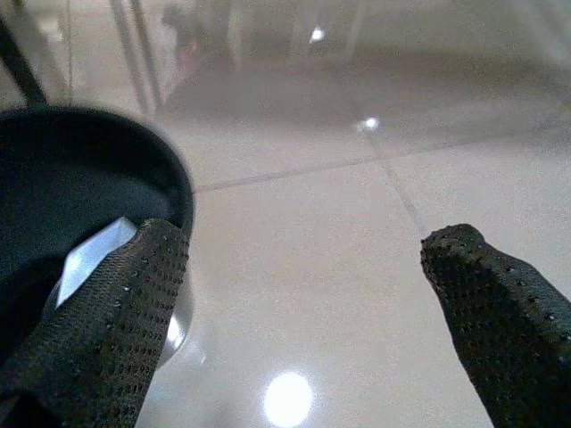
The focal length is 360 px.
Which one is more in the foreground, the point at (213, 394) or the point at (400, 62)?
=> point at (213, 394)
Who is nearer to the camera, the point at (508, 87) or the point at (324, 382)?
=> point at (324, 382)
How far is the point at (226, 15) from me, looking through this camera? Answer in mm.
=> 826
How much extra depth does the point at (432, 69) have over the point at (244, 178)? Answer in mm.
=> 217
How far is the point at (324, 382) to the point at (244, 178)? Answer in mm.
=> 330
